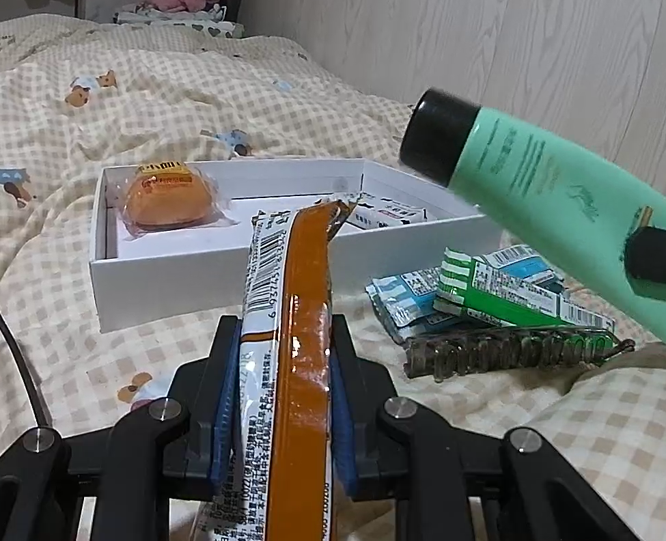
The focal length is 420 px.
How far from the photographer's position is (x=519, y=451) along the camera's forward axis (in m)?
0.071

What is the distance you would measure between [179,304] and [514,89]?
714 millimetres

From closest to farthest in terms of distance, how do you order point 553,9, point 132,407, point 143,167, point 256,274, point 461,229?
point 256,274 → point 132,407 → point 461,229 → point 143,167 → point 553,9

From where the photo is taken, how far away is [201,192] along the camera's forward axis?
0.304 meters

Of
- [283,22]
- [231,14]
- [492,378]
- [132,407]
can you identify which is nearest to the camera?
[132,407]

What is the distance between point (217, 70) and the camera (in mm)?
490

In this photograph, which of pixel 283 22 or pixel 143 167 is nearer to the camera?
pixel 143 167

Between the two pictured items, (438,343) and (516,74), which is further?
(516,74)

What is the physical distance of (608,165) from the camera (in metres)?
0.125

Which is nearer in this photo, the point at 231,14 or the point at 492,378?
the point at 492,378

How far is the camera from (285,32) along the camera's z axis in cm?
127.6

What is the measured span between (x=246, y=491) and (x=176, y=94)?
1.567 ft

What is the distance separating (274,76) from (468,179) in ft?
1.768

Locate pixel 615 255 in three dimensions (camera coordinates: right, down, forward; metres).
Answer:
(0.101, -0.002, 0.124)

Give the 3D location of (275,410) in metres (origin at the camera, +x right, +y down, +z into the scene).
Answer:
(-0.013, 0.033, 0.093)

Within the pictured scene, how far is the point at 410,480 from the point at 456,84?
2.797 ft

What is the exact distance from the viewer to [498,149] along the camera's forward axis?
126mm

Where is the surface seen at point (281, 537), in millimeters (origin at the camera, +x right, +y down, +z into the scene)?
(-9, 57, 75)

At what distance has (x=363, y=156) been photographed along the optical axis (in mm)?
482

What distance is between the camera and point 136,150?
0.381m

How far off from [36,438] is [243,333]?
59 mm

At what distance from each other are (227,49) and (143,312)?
106.7 centimetres

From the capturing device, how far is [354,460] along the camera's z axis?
0.074 metres
